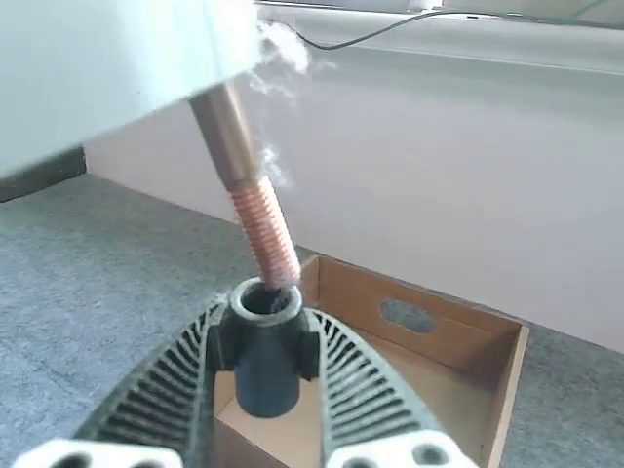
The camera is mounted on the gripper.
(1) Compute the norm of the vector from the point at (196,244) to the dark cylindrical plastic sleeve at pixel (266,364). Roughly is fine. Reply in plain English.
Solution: Between the point at (196,244) and the dark cylindrical plastic sleeve at pixel (266,364), the distance is 19 inches.
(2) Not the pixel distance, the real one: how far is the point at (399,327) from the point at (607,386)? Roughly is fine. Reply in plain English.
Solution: The distance from the point at (399,327) to the point at (607,386) is 7 inches.
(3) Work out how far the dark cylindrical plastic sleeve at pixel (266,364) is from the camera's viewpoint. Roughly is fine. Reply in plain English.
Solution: From where the picture was taken, the dark cylindrical plastic sleeve at pixel (266,364) is about 4 inches away.
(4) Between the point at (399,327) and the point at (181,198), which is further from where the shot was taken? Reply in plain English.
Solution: Comparing the point at (181,198) with the point at (399,327), the object at greater depth is the point at (181,198).
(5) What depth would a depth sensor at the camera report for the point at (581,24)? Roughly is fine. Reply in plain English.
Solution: The point at (581,24) is at a depth of 12 inches.
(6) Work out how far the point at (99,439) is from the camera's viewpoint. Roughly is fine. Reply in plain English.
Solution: Looking through the camera, the point at (99,439) is about 3 inches away.
